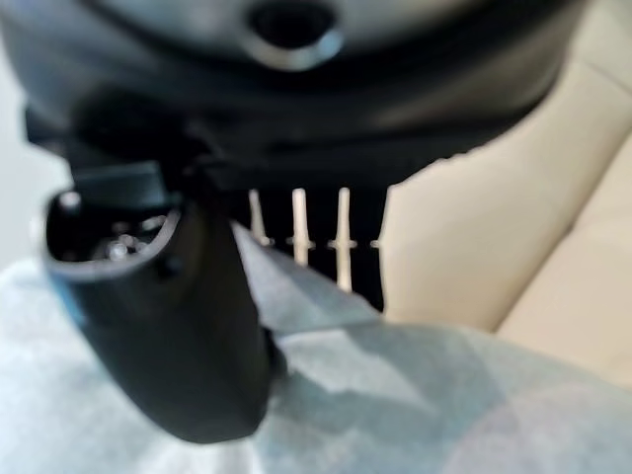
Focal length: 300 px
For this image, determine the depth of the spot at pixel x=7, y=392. Around 11.8 centimeters.
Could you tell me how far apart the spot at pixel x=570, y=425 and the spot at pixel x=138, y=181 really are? Around 14.0 centimeters.
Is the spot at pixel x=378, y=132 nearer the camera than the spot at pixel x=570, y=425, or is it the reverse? The spot at pixel x=378, y=132.
